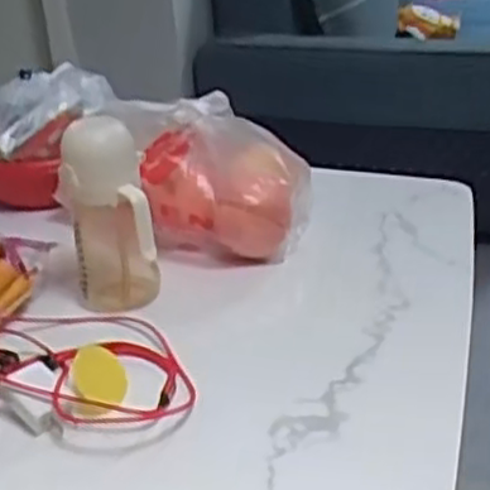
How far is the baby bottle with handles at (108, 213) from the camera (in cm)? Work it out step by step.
Edges: (88, 116), (126, 311)
Real span ≈ 17.9 cm
Span in the image = √((126 - 88)² + (311 - 116)²) = 199 px
Focal length ≈ 850 px
Depth = focal length · real span / span in the image = 850 · 17.9 / 199 = 76.5 cm
